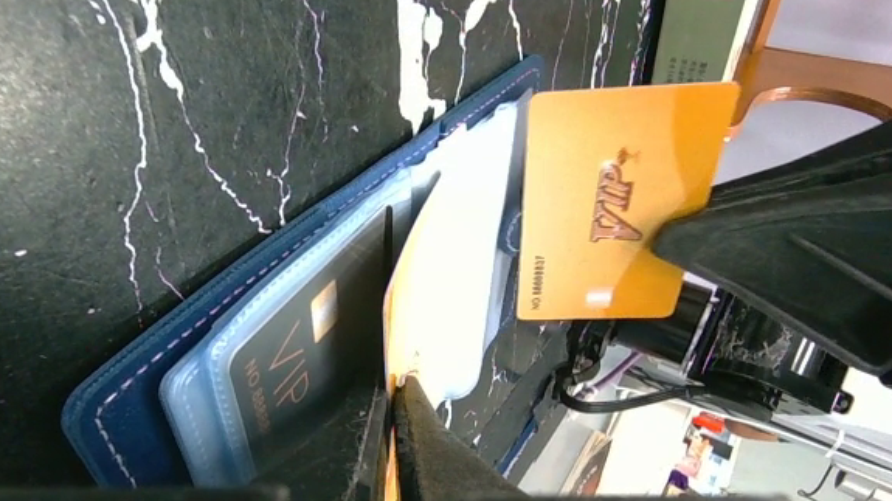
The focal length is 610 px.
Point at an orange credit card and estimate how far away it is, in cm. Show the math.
Pixel: (619, 160)
Opposite edges: (523, 195), (704, 205)
Size in pixels = √((704 - 523)² + (205 - 195)²) = 181 px
Actual size ≈ 5.4 cm
Distance from the camera = focal length · actual size / size in pixels = 610 · 5.4 / 181 = 18.2 cm
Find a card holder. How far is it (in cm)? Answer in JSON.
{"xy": [117, 425], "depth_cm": 8.6}
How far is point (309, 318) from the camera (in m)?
0.114
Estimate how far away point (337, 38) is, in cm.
10.6
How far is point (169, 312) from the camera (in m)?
0.095
